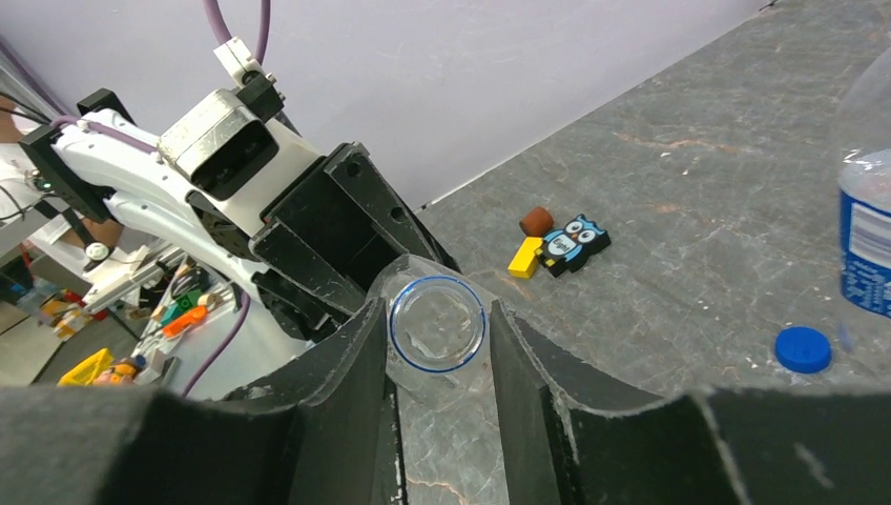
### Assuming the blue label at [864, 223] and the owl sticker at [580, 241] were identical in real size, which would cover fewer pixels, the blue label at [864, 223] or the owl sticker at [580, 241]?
the owl sticker

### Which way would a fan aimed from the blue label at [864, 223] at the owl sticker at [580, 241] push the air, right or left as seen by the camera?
left

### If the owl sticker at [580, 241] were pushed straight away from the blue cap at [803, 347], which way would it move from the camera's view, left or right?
left

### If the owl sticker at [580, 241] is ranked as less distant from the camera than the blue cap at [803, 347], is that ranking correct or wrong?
wrong

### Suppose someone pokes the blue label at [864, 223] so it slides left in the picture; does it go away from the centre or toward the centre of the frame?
toward the centre

